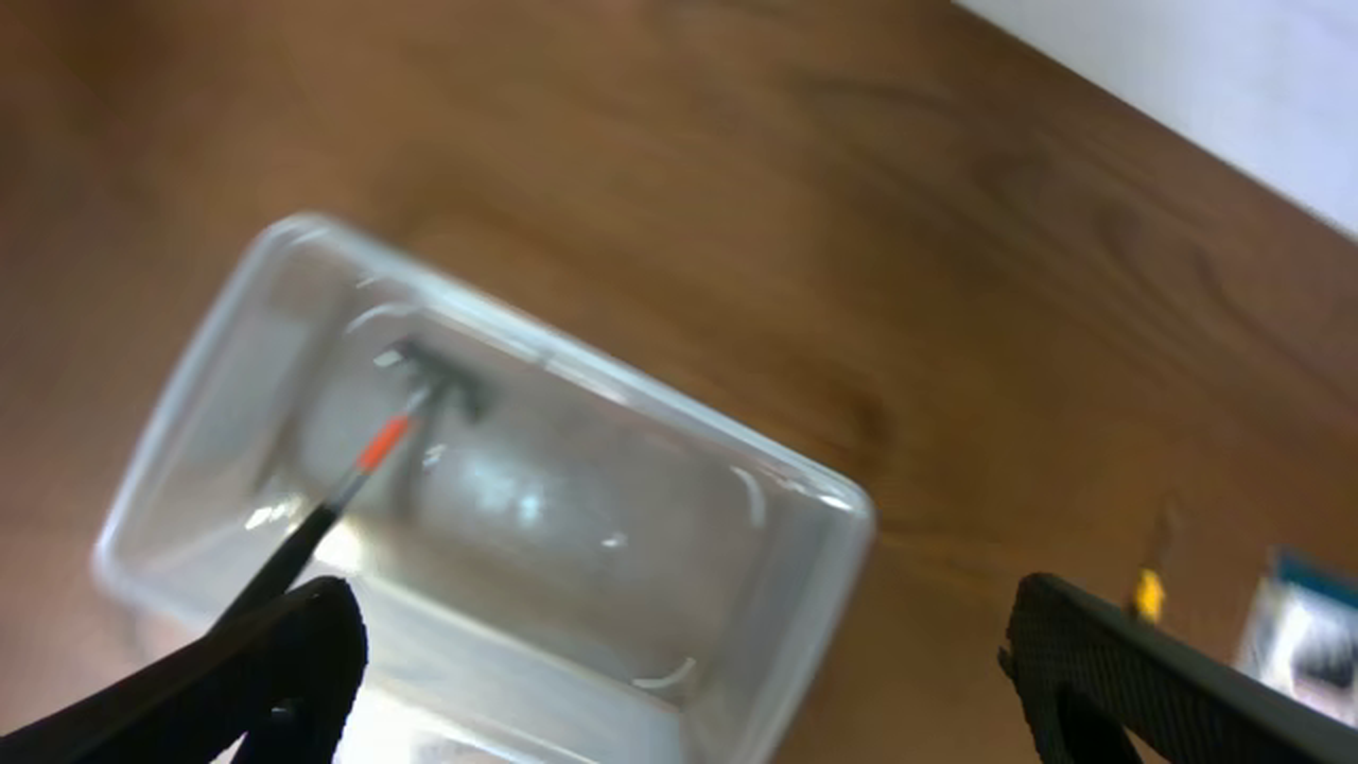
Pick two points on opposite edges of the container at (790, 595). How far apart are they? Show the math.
True span ~ 42.5 cm
Opposite edges: (159, 399), (793, 716)
Apparent span = sqrt((793 - 159)**2 + (716 - 399)**2) = 709 px
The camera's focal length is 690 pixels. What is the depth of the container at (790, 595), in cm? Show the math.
Distance = focal length * true span / apparent span = 690 * 42.5 / 709 = 41.4 cm
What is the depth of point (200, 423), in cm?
39.7
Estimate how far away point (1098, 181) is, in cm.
46.8
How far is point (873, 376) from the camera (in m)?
0.445
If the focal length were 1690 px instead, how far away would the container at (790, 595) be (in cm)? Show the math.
Distance = focal length * true span / apparent span = 1690 * 42.5 / 709 = 101.3 cm
